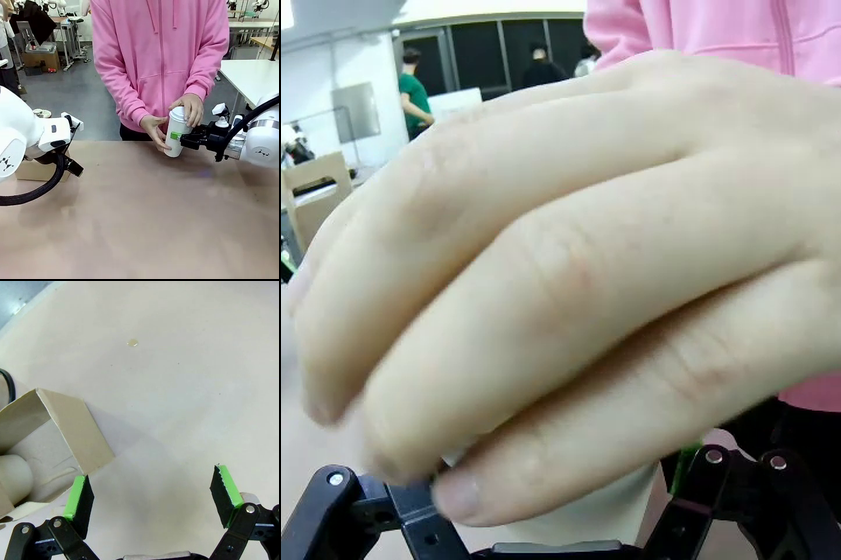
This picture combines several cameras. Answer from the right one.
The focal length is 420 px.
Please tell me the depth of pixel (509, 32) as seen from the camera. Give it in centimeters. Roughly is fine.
554 cm.
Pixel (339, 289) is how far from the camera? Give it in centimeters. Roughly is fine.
7 cm.
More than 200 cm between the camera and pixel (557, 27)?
Yes.
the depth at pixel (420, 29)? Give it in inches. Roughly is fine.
201 in.
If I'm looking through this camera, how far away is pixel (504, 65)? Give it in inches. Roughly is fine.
226 in.
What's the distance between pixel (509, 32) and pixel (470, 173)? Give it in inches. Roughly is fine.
261 in.
